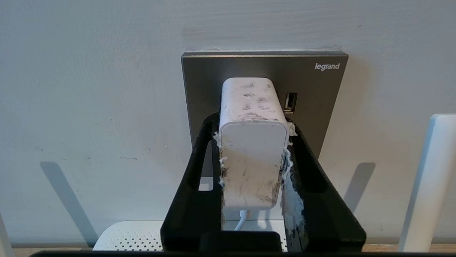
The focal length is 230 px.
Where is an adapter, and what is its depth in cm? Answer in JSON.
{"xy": [254, 157], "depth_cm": 10.2}
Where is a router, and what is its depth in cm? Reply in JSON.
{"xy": [135, 235], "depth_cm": 20.7}
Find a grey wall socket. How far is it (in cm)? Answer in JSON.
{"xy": [264, 68], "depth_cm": 12.7}
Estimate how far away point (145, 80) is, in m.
0.140
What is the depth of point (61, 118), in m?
0.155
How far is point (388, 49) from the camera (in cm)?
12.9
